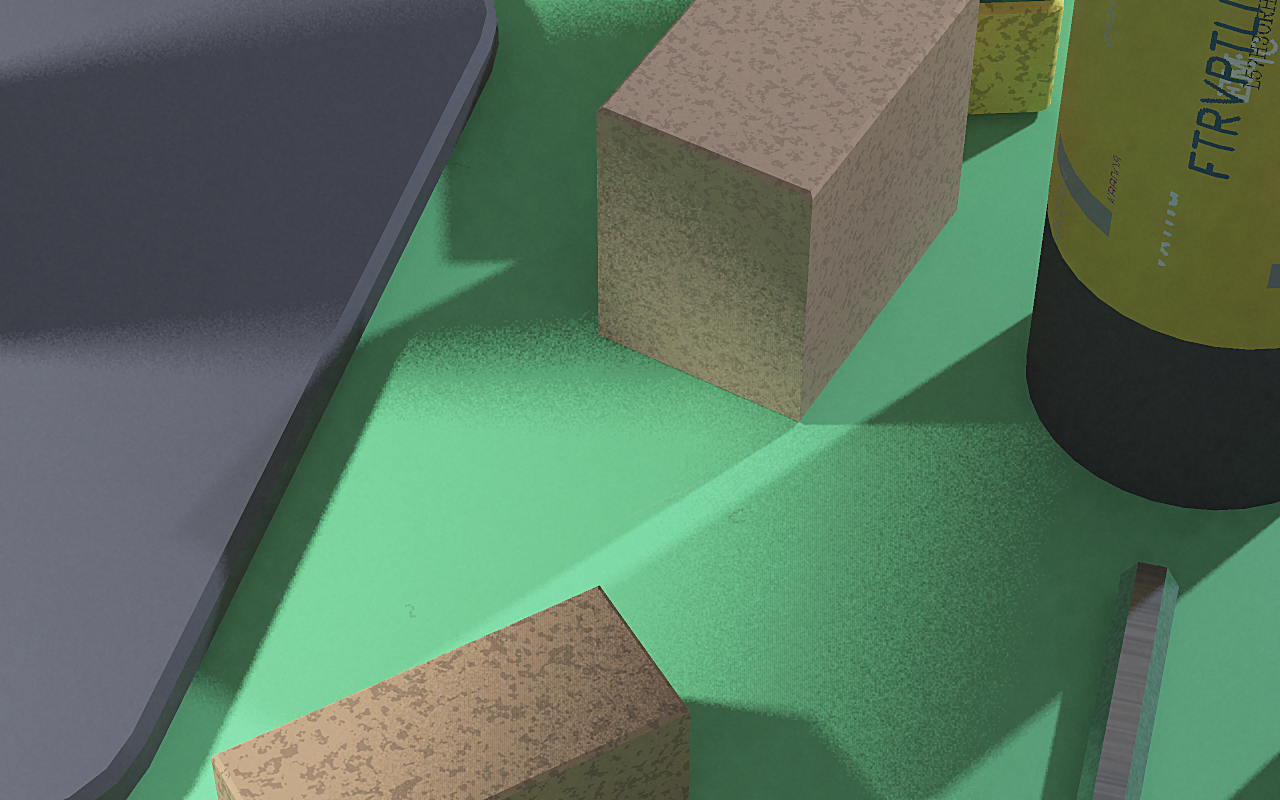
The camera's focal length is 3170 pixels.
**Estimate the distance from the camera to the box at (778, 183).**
approximately 510 mm

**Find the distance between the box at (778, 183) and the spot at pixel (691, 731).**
approximately 89 mm

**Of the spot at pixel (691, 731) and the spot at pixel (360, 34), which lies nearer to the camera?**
the spot at pixel (691, 731)

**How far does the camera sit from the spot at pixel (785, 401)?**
approximately 546 mm

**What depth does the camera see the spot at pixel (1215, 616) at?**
approximately 521 mm

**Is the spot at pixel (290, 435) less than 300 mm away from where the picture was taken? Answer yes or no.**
no

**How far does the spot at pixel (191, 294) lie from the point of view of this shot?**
approximately 555 mm

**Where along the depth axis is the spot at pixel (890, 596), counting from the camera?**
approximately 523 mm

